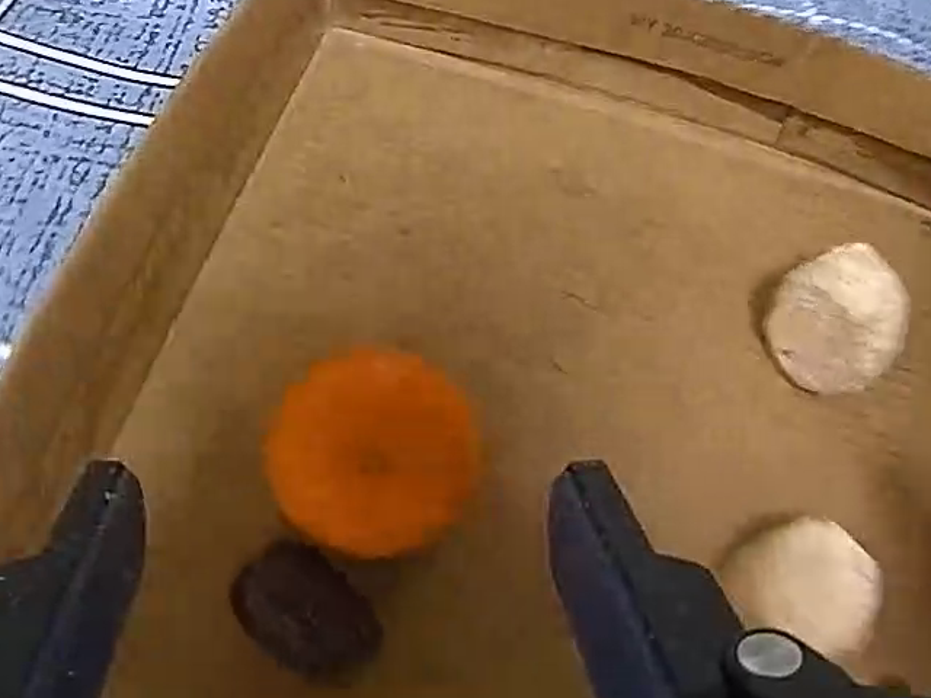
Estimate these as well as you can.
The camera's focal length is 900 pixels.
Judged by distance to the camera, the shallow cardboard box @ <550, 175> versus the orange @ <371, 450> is farther.
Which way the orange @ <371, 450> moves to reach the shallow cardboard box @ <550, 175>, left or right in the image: right.
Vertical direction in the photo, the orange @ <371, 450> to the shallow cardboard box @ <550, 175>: up.
